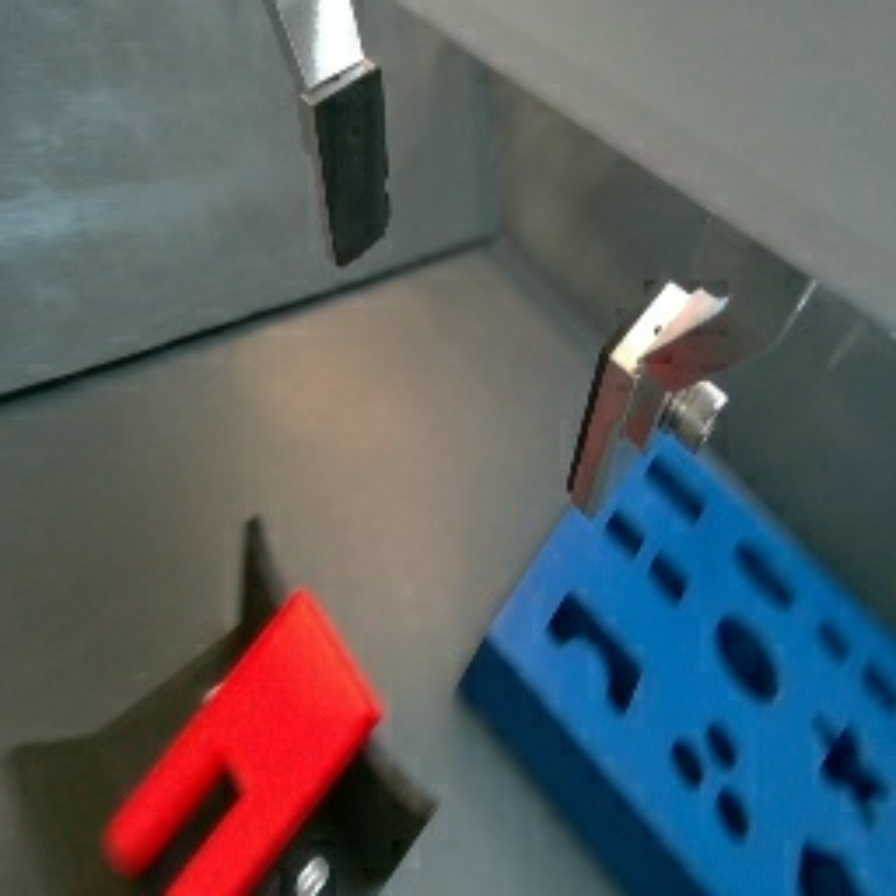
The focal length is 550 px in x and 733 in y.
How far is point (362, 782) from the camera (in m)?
0.224
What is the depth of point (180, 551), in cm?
30.2
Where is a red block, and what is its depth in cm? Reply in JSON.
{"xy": [288, 719], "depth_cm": 20.8}
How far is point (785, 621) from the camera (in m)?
0.353
